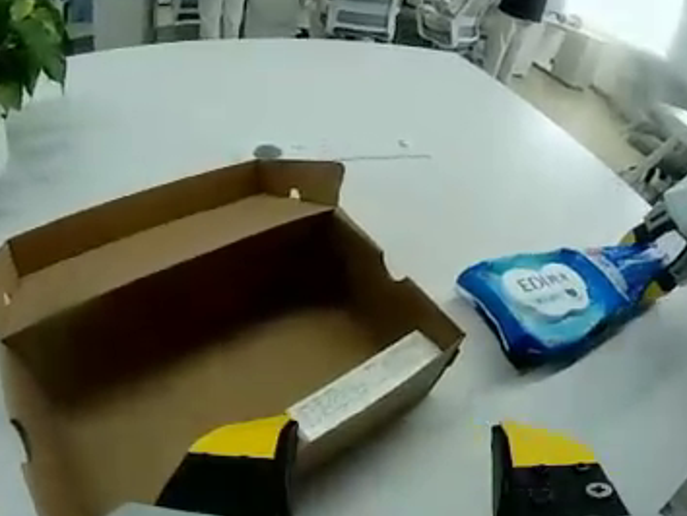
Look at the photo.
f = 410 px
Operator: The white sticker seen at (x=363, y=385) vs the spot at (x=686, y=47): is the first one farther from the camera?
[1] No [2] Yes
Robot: [1]
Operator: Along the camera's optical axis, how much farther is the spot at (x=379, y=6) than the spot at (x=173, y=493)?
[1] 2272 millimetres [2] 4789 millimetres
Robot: [1]
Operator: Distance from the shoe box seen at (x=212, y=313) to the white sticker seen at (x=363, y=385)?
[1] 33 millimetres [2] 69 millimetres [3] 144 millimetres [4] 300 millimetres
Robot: [3]
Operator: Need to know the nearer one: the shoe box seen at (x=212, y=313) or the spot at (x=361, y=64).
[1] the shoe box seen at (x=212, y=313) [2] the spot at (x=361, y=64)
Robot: [1]
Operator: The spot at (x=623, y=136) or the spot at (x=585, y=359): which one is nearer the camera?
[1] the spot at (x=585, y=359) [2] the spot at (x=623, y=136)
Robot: [1]
